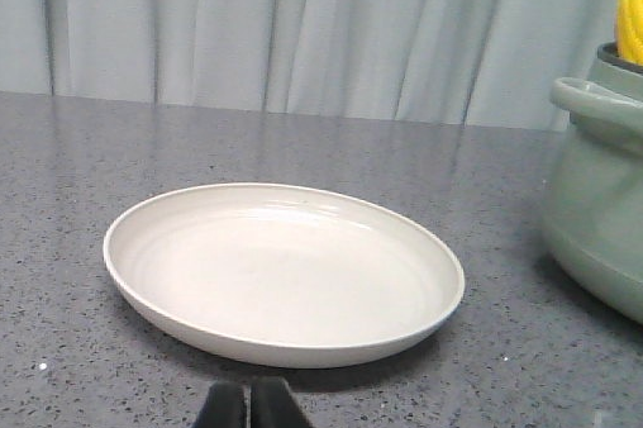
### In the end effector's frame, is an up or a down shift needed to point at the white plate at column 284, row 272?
down

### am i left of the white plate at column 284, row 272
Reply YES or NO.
YES.

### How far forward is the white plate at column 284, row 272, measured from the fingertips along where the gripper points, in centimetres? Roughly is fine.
24

